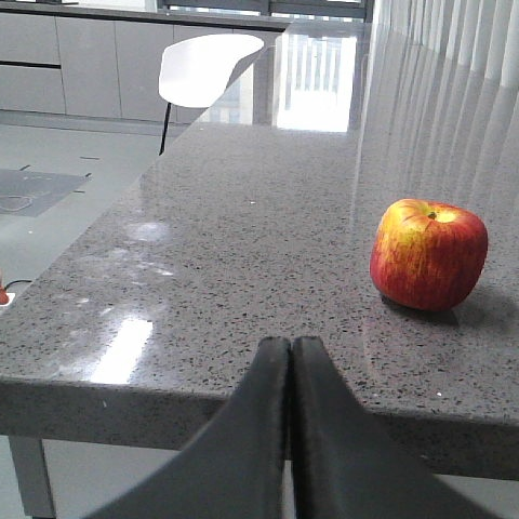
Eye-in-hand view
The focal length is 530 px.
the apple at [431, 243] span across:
0.067 m
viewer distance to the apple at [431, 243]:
0.318 m
